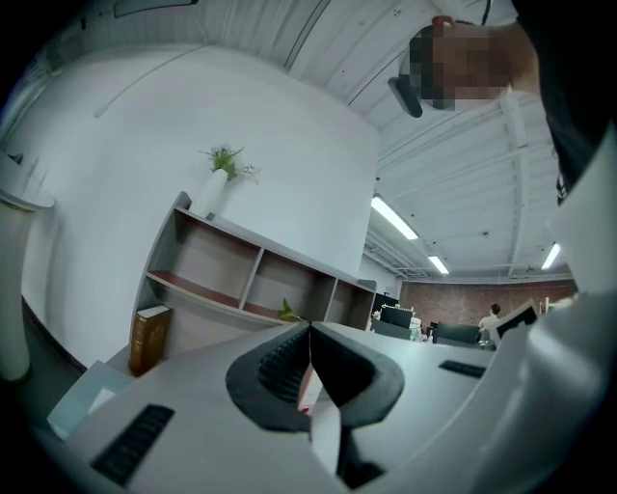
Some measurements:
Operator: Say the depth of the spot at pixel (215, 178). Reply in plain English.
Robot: The distance between the lens and the spot at pixel (215, 178) is 43.2 cm.
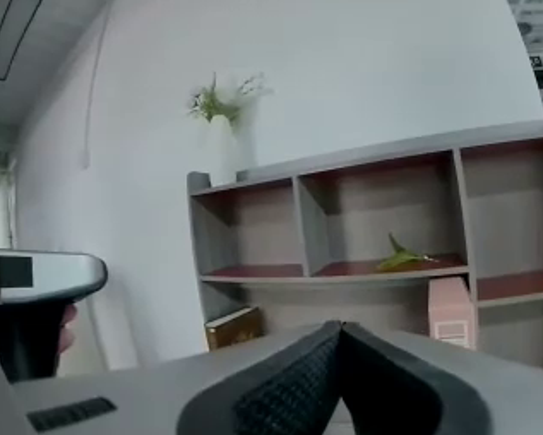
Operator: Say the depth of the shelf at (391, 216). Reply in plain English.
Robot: The distance between the lens and the shelf at (391, 216) is 52.5 cm.
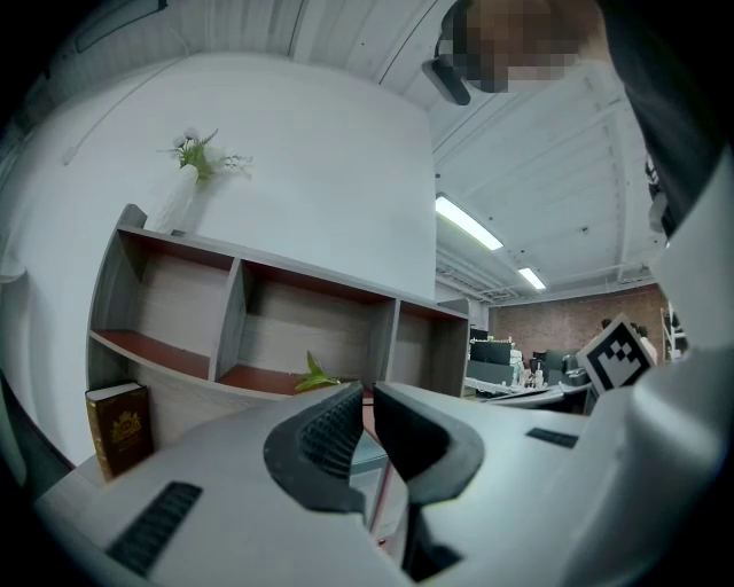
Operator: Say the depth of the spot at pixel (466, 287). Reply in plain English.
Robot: The distance between the lens and the spot at pixel (466, 287) is 401.4 cm.
